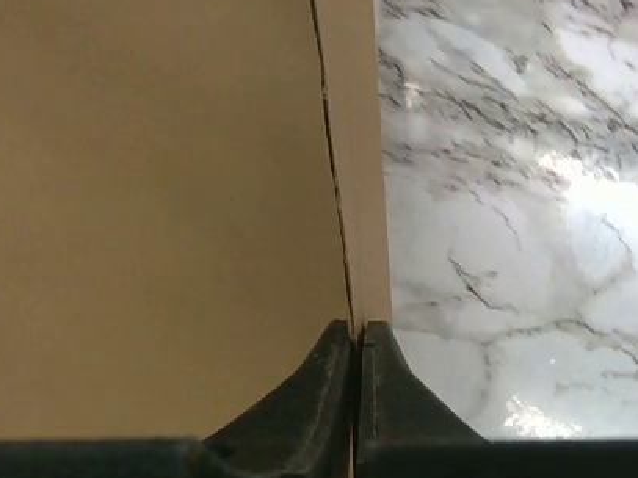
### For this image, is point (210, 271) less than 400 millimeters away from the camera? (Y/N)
Y

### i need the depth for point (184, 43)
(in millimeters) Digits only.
214

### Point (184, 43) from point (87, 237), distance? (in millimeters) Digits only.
78

